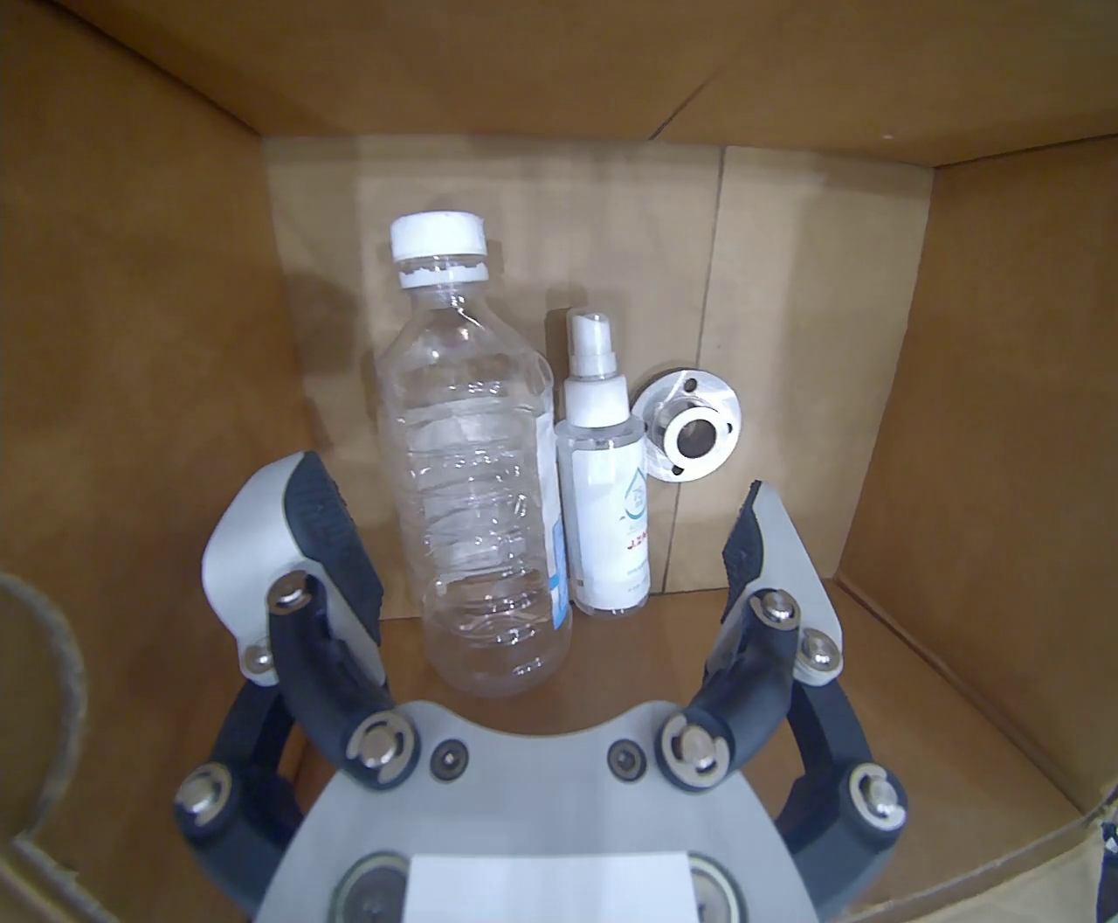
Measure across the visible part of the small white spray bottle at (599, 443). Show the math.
Real size: about 14.3 cm
Edge pixels: (595, 312), (606, 616)
Apparent size = sqrt((606 - 595)^2 + (616 - 312)^2) = 304 px
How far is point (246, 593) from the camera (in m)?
0.082
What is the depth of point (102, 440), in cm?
9.0
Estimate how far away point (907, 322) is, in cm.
20.1
